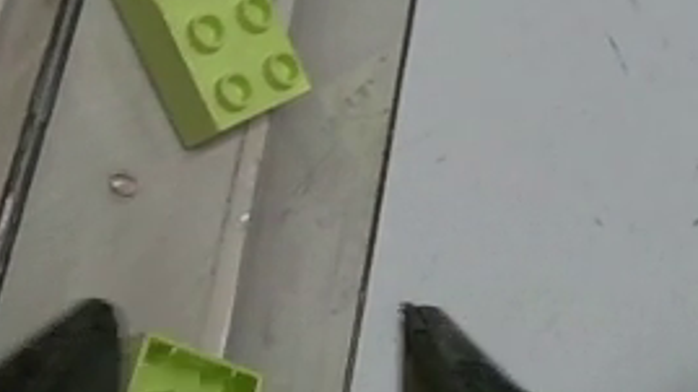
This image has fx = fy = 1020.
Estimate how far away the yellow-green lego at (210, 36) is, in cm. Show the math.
Physical span ≈ 3.7 cm
Endpoints: (144, 68), (273, 8)
Apparent span = √((273 − 144)² + (68 − 8)²) = 142 px
Depth = focal length × physical span / apparent span = 1020 × 3.7 / 142 = 26.6 cm
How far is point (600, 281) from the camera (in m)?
0.341
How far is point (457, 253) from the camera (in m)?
0.312
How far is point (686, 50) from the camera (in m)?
0.387
